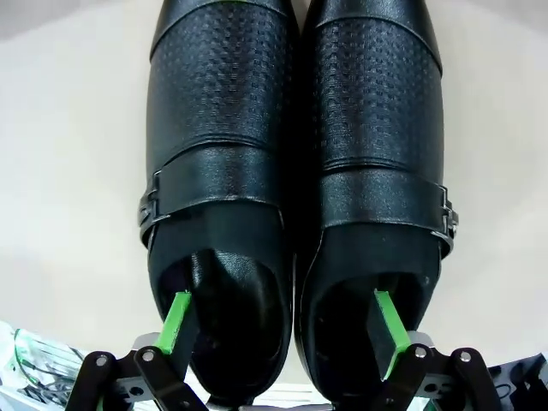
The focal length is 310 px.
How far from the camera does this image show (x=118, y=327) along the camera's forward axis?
25.1 cm

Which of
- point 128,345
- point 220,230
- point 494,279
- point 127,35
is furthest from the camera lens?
point 128,345

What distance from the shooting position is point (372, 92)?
11.4 centimetres

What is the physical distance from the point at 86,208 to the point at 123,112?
8.1 centimetres

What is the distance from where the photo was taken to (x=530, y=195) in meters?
0.19

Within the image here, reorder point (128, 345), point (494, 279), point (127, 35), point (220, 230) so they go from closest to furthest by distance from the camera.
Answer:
point (220, 230) < point (127, 35) < point (494, 279) < point (128, 345)

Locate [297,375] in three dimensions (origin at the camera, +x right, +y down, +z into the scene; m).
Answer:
(0.021, 0.150, 0.258)

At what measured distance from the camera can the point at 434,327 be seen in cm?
23.4

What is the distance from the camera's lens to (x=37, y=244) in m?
0.22

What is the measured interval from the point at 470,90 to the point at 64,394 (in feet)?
2.80

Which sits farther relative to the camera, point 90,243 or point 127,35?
point 90,243

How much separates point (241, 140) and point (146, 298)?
18.1 cm

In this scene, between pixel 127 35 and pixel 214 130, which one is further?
pixel 127 35

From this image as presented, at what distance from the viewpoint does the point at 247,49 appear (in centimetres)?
11.6

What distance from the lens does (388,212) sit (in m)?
0.11

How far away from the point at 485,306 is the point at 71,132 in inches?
14.53

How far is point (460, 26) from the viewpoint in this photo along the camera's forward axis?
0.484 ft

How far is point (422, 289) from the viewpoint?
0.11 m

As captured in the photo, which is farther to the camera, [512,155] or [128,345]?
[128,345]

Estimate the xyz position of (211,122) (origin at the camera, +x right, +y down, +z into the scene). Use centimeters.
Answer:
(-2.4, -3.4, 11.3)

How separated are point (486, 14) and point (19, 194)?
0.39 meters

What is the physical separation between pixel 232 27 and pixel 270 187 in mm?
71

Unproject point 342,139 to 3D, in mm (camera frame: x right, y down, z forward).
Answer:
(26, -28, 115)
